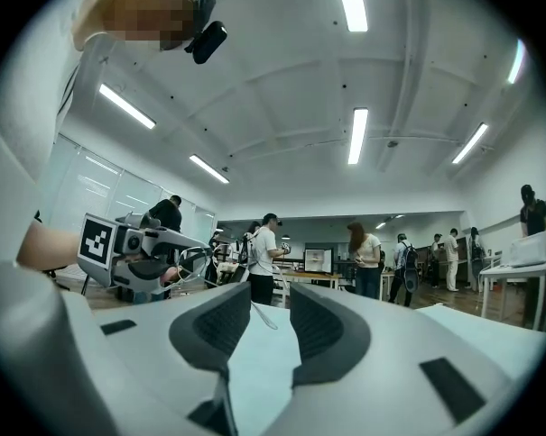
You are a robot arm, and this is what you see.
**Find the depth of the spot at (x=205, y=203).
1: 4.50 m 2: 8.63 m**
1: 4.50 m

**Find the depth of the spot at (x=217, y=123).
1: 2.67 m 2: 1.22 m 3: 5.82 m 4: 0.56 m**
1: 2.67 m

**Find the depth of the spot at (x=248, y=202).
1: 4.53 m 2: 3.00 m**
1: 4.53 m

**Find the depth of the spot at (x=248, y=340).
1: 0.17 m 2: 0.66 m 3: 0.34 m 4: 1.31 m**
3: 0.34 m

